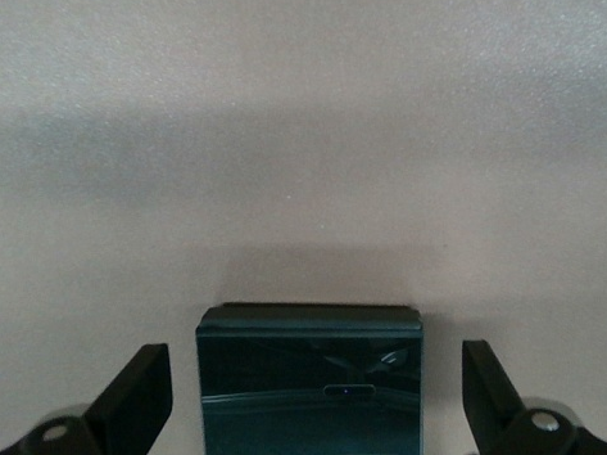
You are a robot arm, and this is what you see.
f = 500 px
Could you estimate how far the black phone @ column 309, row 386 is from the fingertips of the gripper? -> Looks like 14 millimeters.
